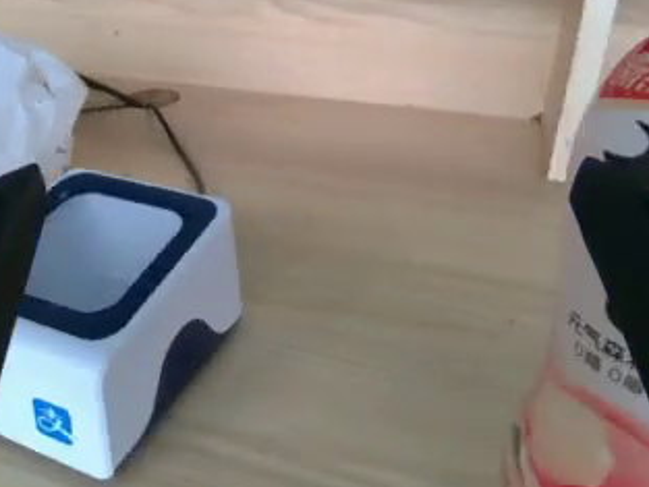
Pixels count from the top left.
camera range gap the point at (411, 52) over the point at (21, 479): 29.0 cm
the point at (336, 27) distance from viewpoint: 55.8 cm
the point at (450, 86) observed depth: 55.9 cm
